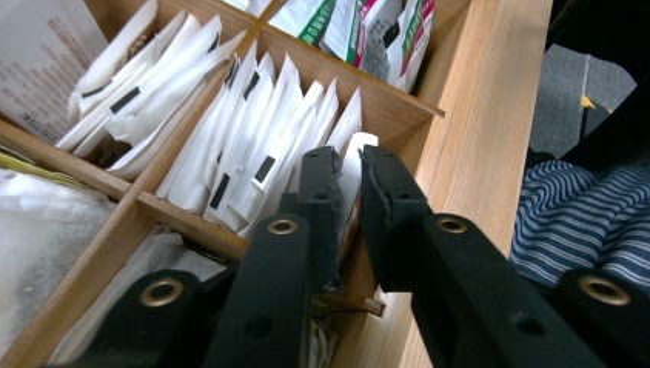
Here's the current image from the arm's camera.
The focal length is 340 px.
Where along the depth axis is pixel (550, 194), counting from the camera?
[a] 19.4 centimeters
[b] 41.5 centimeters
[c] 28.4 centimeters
[c]
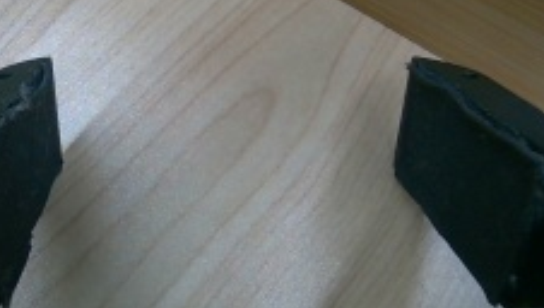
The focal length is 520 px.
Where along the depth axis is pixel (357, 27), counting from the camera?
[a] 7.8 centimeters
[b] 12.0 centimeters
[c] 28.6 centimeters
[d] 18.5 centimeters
[b]
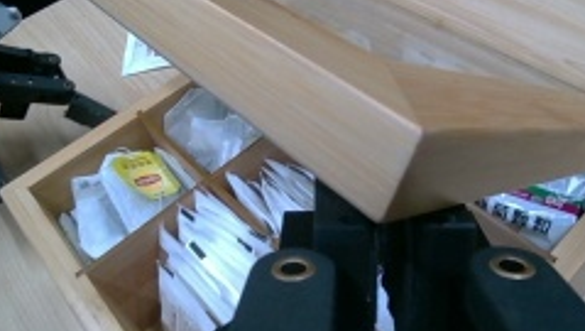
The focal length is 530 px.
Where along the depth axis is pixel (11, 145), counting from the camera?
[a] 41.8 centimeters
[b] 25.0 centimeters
[a]
